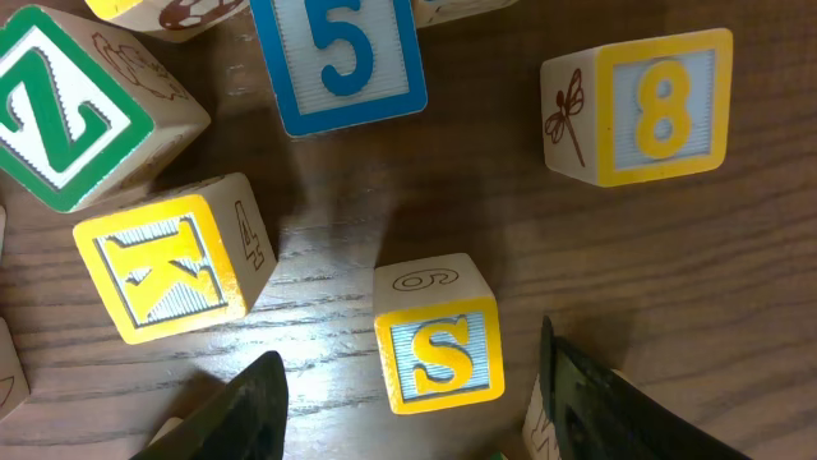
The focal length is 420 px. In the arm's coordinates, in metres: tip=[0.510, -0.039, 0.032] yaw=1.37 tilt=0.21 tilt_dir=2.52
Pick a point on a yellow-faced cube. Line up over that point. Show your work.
Yellow-faced cube: at (435, 302)
Where the gripper would land: (401, 361)
Offset right in the image ~ 0.008 m
Offset up in the image ~ 0.015 m
Image right, in the arm's axes = (cos(yaw), sin(yaw)) = (cos(1.37), sin(1.37)) = (0.199, 0.980)
Image up, in the arm's axes = (-sin(yaw), cos(yaw)) = (-0.980, 0.199)
Move = offset right * image right + offset up * image up = 0.008 * (0.199, 0.980) + 0.015 * (-0.980, 0.199) = (-0.013, 0.011) m
Goal = tip + move = (0.510, -0.039) + (-0.013, 0.011) = (0.497, -0.028) m
Distance to move = sqrt((-0.013)**2 + 0.011**2) = 0.017 m
Lined up before the move (within 0.02 m)? 0.017 < 0.02, so yes
